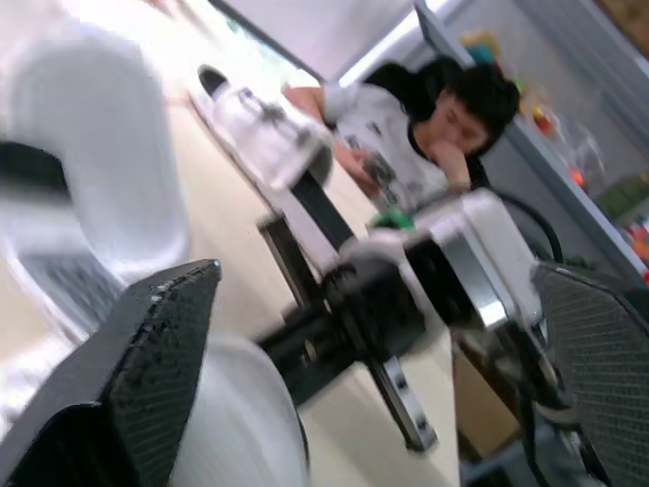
camera range to the spot at pixel (383,331) (inches) = 7.2
the spot at pixel (382,305) distance from lens (inches) = 7.3
sensor-to-spot at pixel (586,293) distance (inches) = 3.2
depth reading for the spot at pixel (426,299) (inches) = 7.2
Euclidean distance the spot at pixel (426,299) to the spot at pixel (382,305) (inches) = 0.7
